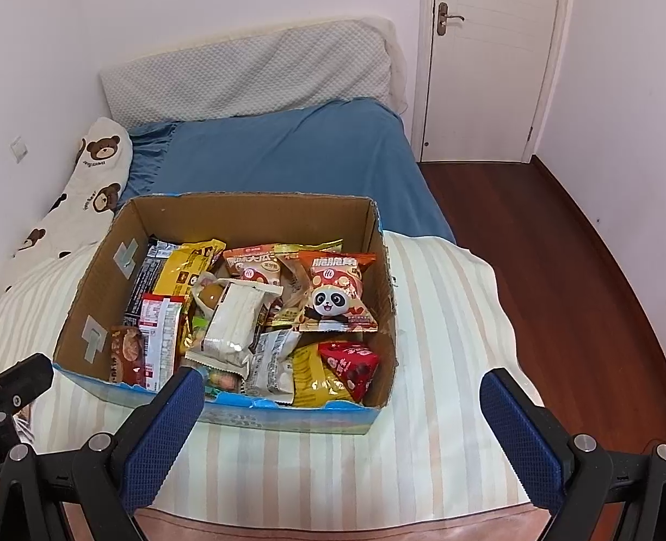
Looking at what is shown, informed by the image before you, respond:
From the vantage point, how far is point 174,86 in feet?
4.46

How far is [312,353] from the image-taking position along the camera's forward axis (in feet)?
1.14

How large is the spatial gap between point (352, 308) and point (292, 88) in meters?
1.48

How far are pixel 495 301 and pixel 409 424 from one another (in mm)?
242

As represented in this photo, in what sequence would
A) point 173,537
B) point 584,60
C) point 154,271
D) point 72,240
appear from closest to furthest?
point 173,537 < point 154,271 < point 72,240 < point 584,60

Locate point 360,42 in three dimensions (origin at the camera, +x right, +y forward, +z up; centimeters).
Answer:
(12.3, 131.6, 107.3)

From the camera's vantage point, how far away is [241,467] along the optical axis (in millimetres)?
297

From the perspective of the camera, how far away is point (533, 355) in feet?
3.73

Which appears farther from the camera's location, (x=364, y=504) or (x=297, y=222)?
(x=297, y=222)

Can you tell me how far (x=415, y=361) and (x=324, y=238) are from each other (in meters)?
0.19

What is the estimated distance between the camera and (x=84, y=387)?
0.28 meters

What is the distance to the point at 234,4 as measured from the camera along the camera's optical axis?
3.756ft

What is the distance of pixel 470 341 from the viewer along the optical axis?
1.238 feet

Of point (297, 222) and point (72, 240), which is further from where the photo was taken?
point (72, 240)

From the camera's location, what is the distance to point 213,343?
319 mm

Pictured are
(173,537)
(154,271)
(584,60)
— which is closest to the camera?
(173,537)

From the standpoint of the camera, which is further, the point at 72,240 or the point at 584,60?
the point at 584,60

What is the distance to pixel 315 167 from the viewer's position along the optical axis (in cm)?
115.6

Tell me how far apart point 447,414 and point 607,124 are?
5.870 ft

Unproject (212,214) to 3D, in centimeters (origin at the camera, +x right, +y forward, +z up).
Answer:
(-15.4, 40.8, 7.2)

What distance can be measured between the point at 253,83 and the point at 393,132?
732mm

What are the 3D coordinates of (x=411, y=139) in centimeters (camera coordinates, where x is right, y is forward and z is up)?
(45.6, 182.8, 76.9)

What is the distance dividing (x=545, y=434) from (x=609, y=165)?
1.91m
